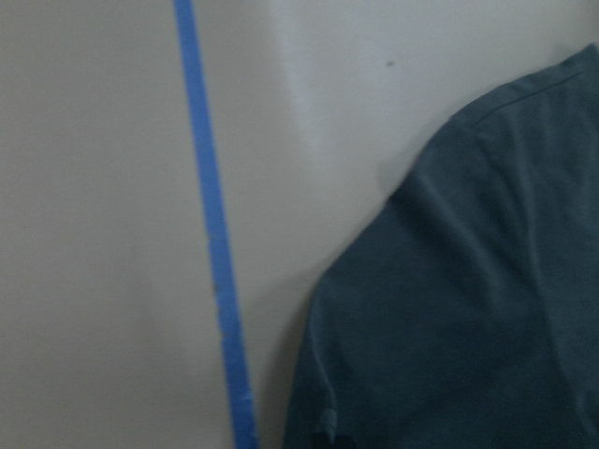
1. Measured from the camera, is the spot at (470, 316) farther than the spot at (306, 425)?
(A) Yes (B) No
(A) Yes
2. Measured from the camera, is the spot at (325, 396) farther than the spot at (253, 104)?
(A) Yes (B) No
(B) No
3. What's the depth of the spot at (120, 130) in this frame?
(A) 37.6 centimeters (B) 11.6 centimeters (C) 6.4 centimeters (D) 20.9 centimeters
(D) 20.9 centimeters
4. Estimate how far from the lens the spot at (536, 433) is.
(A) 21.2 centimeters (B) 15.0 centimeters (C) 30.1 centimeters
(A) 21.2 centimeters
